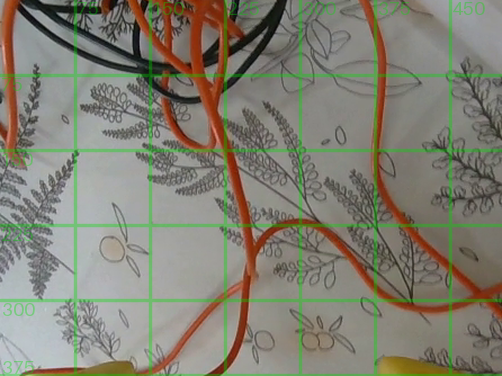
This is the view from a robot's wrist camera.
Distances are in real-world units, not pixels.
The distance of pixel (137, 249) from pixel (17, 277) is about 4.6 cm.
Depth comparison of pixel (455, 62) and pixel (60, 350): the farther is pixel (60, 350).
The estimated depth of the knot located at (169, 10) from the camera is 11.7 cm.
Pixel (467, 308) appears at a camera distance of 10.6 cm.
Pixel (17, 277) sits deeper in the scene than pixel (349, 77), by 3.1 cm.
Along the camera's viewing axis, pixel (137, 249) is 12.8 cm out.
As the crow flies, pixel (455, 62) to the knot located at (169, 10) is 7.2 cm.
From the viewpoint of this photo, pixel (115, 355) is 13.3 cm away.
